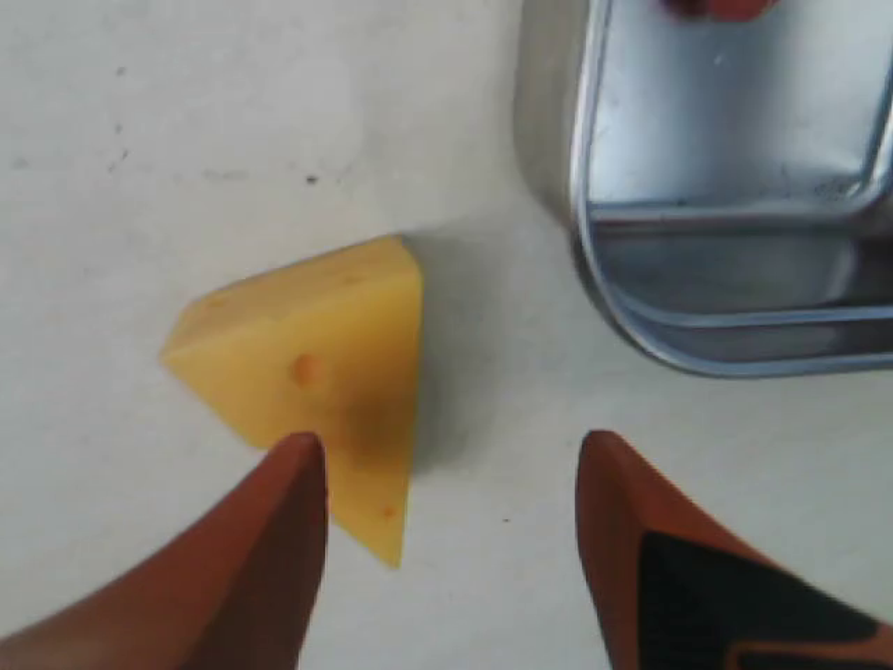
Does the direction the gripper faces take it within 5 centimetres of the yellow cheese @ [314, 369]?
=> Yes
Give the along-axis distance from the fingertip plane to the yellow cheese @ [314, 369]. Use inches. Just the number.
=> 0.7
